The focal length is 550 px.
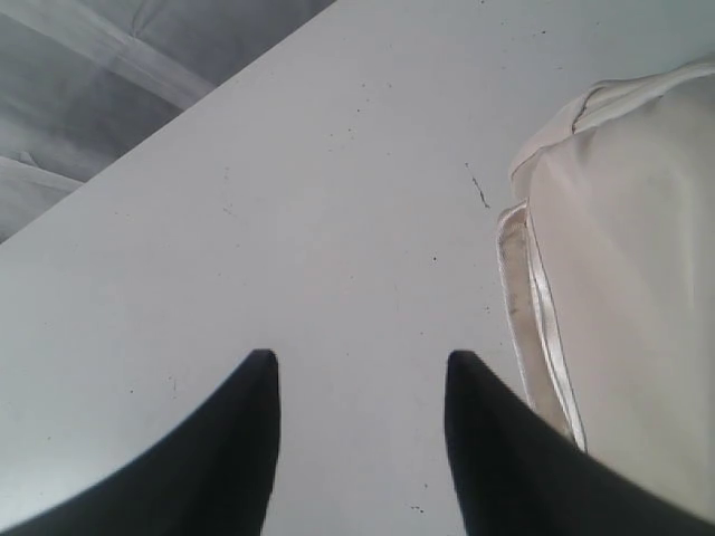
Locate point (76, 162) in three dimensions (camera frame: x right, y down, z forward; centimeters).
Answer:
(-33.1, -9.6, 65.9)

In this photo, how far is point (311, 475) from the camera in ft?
1.297

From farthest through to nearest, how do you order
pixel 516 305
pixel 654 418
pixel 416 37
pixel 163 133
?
pixel 163 133
pixel 416 37
pixel 516 305
pixel 654 418

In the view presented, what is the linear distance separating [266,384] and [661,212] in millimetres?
214

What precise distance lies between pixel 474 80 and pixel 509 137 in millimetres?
62

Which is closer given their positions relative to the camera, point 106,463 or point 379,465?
point 379,465

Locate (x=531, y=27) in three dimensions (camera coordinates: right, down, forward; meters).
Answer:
(0.132, -0.162, 0.415)

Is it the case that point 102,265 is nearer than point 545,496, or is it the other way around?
point 545,496

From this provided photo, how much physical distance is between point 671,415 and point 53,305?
619 mm

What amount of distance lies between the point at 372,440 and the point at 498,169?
0.688ft

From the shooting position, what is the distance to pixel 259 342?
45.9 centimetres

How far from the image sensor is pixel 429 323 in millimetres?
384

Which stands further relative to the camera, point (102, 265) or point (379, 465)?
point (102, 265)

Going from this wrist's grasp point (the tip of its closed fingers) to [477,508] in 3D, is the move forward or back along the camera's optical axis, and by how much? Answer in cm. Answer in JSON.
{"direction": "back", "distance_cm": 2.6}

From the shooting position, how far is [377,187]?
446mm

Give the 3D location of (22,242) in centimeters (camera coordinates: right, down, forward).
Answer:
(-42.6, -0.1, 71.1)

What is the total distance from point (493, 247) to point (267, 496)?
0.973ft

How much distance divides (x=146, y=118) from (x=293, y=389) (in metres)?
0.388

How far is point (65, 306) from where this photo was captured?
0.618 m

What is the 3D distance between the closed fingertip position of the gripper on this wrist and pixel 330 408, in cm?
30.0

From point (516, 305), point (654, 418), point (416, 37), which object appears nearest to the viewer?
point (654, 418)

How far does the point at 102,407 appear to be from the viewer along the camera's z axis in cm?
53.4

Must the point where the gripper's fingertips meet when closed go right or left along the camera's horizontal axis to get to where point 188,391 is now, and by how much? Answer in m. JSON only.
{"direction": "left", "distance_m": 0.148}

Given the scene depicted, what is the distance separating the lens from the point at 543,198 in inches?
12.23

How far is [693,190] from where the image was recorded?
23.5 centimetres

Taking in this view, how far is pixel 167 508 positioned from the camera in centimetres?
6.5

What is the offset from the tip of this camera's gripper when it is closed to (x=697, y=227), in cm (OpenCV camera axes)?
(14.2, -3.9, 11.4)
